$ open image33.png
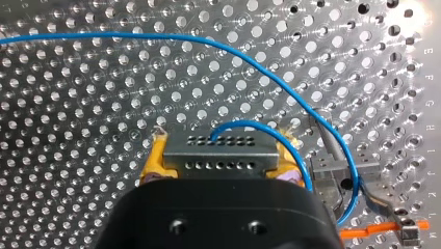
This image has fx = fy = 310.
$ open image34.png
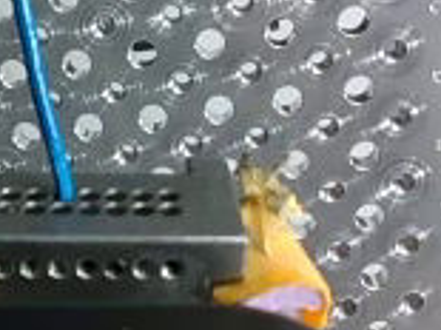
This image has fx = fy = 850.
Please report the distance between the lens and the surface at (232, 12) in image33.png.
25.1 cm.

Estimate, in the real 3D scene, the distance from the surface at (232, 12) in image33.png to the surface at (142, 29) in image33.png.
7.9 cm.

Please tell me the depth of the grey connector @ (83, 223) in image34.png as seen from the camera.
12.0 cm.

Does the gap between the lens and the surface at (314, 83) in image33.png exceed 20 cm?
Yes.

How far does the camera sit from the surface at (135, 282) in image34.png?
11.9 cm.

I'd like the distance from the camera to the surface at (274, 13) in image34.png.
24.8 cm.

